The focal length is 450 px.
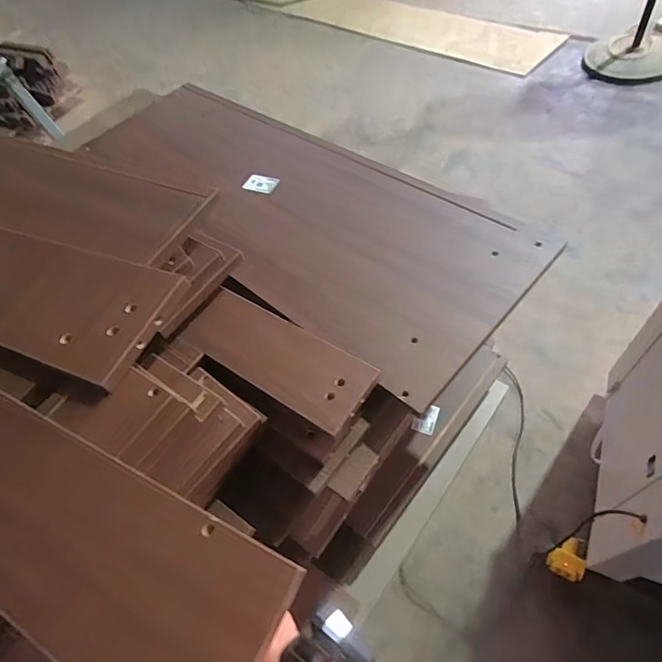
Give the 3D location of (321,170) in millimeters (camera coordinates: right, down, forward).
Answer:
(-17, -299, 833)

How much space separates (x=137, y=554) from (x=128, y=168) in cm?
79.6

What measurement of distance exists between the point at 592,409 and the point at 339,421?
3.554ft

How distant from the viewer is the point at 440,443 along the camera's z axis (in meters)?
0.840

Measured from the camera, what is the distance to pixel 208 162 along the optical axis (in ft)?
2.951

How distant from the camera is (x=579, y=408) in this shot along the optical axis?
1.358 m

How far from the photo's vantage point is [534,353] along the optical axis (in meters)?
1.476

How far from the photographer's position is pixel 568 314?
61.13 inches

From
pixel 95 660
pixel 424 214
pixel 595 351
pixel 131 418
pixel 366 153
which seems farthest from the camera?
pixel 366 153

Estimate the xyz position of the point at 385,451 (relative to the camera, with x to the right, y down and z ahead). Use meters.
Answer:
(0.069, 0.153, 0.568)

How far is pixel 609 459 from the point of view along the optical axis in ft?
3.637

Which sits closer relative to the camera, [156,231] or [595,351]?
[156,231]

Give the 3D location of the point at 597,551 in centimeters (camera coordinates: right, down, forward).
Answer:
(60.0, 49.7, 100.8)

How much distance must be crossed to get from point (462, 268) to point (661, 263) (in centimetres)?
137.8

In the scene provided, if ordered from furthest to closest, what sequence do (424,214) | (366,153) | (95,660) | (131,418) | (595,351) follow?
(366,153)
(595,351)
(424,214)
(131,418)
(95,660)

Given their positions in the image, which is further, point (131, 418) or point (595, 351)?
point (595, 351)

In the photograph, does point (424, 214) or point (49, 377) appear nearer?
point (49, 377)

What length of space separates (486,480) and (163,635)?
109.4cm

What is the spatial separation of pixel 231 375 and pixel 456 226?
0.414 metres

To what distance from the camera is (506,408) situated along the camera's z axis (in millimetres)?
1346

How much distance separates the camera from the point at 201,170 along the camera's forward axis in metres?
0.884

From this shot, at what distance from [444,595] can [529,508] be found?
1.073 ft

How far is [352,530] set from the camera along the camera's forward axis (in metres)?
0.772
